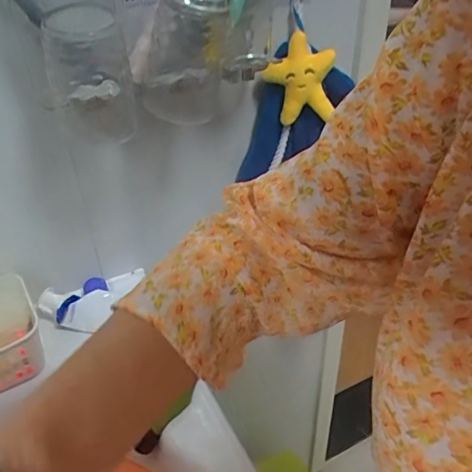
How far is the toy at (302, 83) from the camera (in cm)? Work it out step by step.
Edge pixels: (295, 30), (294, 122)
Physical size ≈ 10.5 cm
Size in pixels = sqrt((295 - 294)^2 + (122 - 30)^2) = 92 px
Focal length ≈ 480 px
Distance from the camera = focal length * physical size / size in pixels = 480 * 10.5 / 92 = 54.8 cm
